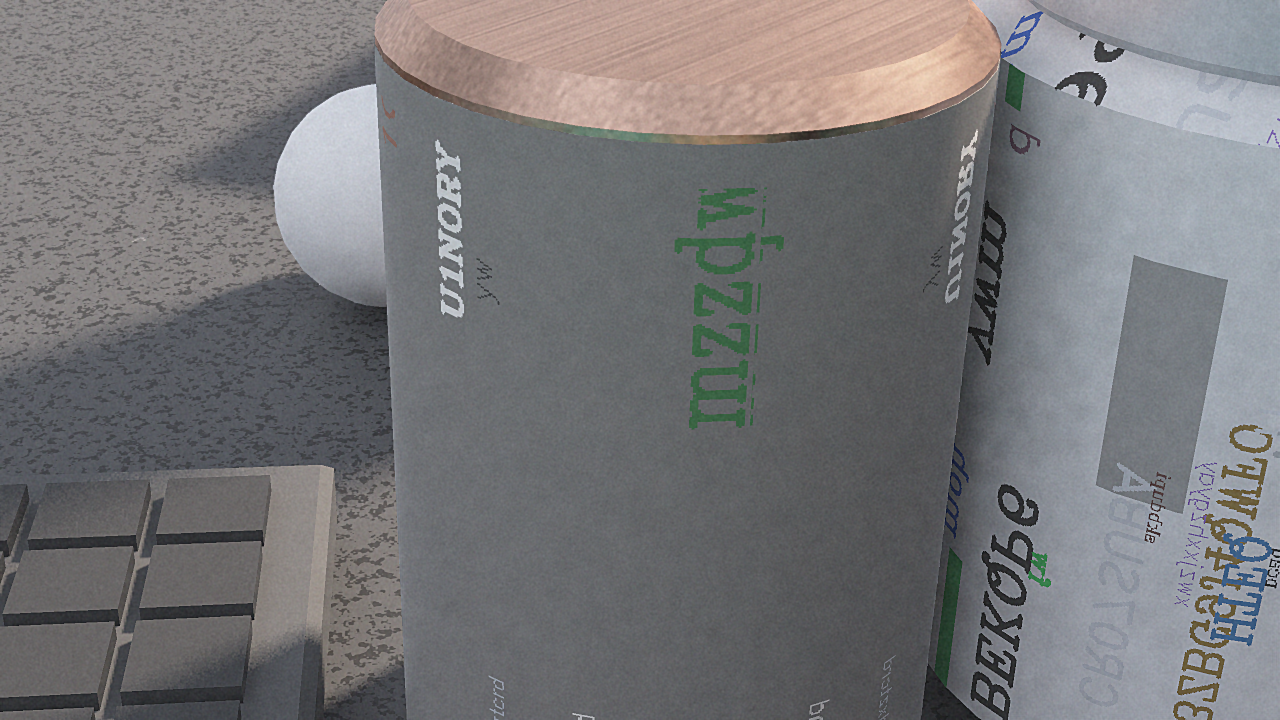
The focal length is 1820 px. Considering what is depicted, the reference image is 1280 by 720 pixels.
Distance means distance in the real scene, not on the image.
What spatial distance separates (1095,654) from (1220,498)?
0.03 meters

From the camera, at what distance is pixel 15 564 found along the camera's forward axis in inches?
10.80

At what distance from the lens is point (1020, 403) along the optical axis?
0.774 ft

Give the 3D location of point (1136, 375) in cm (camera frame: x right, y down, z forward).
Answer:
(6.0, 0.2, 22.1)

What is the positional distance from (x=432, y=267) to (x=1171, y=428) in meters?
0.09

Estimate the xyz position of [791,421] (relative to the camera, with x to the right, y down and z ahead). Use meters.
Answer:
(0.017, 0.007, 0.202)

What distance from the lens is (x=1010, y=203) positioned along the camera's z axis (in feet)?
0.75

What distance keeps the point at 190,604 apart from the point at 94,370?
0.11 meters

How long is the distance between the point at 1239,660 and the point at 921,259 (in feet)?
0.24

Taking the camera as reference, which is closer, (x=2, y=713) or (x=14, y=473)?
(x=2, y=713)

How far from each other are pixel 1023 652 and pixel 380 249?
0.536ft

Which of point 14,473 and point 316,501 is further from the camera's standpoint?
point 14,473

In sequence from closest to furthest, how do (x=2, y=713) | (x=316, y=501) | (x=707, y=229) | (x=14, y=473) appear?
1. (x=707, y=229)
2. (x=2, y=713)
3. (x=316, y=501)
4. (x=14, y=473)

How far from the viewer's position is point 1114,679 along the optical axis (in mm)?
240

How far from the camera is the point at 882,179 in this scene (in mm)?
193

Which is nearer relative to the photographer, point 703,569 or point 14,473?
point 703,569

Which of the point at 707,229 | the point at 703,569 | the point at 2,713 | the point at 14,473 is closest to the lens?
the point at 707,229

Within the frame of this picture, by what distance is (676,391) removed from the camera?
0.650 feet

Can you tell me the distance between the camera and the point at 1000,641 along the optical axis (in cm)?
25.2

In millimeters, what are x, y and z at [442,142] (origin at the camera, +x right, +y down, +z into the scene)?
(-21, -24, 197)

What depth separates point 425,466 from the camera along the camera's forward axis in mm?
222

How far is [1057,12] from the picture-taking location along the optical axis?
220 mm

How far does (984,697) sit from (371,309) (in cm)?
17.4
